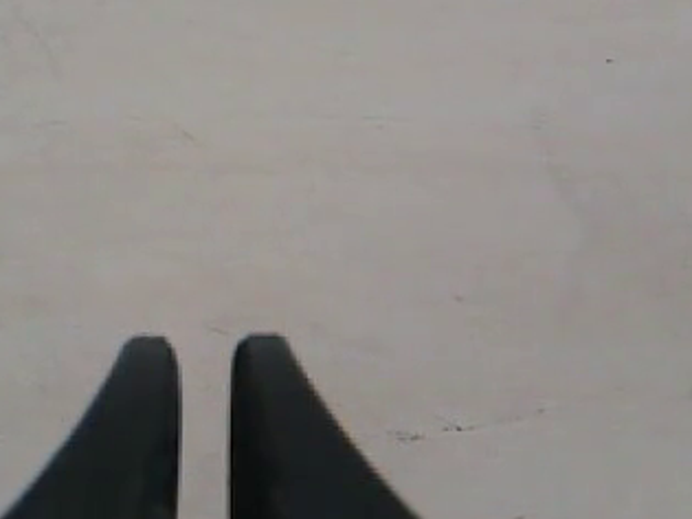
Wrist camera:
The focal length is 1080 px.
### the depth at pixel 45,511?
Depth: 8.2 centimeters.

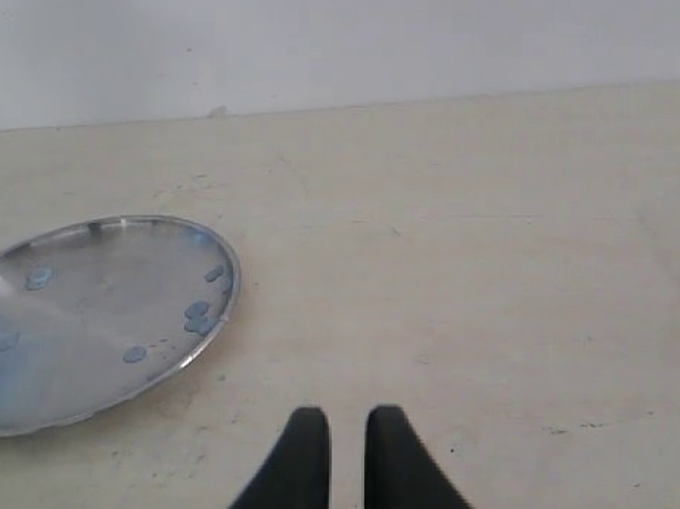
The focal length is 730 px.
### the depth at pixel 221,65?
Depth: 67.3 centimeters.

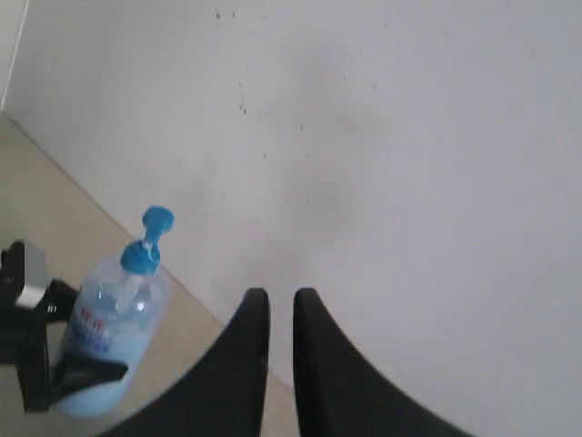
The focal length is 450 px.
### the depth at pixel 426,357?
Depth: 55.4 centimeters.

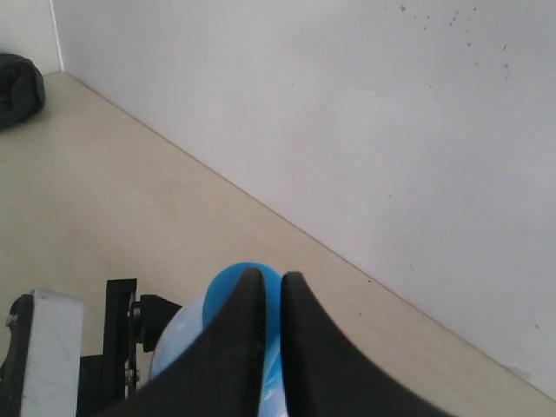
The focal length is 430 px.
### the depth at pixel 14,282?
Depth: 39.2 centimeters.

